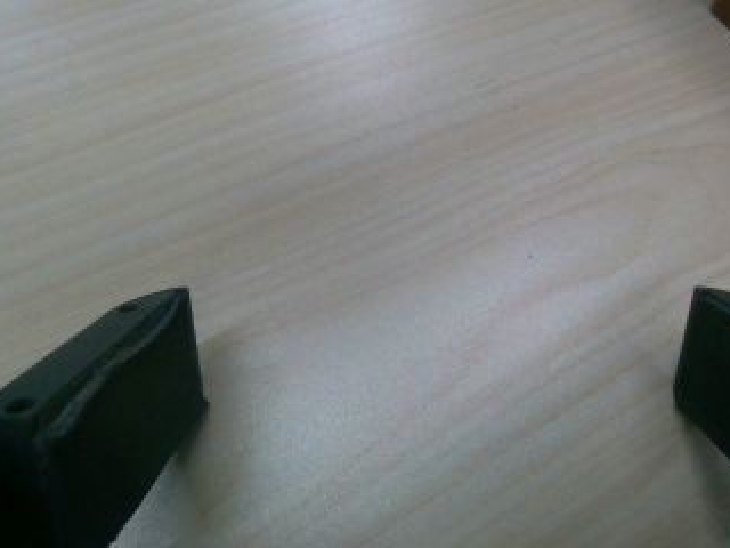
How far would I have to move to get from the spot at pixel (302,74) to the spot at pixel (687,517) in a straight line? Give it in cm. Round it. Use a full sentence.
The vector from the spot at pixel (302,74) to the spot at pixel (687,517) has a length of 14 centimeters.
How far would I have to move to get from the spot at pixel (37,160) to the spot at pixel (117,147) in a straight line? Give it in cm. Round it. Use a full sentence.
The vector from the spot at pixel (37,160) to the spot at pixel (117,147) has a length of 2 centimeters.
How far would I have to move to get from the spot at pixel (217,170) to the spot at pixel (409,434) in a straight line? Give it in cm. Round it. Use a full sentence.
The vector from the spot at pixel (217,170) to the spot at pixel (409,434) has a length of 8 centimeters.
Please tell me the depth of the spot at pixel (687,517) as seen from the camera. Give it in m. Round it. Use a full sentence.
In this image, the depth of the spot at pixel (687,517) is roughly 0.09 meters.
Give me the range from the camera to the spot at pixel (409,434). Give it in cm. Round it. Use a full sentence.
Looking through the camera, the spot at pixel (409,434) is about 9 centimeters away.
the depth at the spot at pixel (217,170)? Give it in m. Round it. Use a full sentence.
The z-distance from the camera to the spot at pixel (217,170) is 0.13 meters.
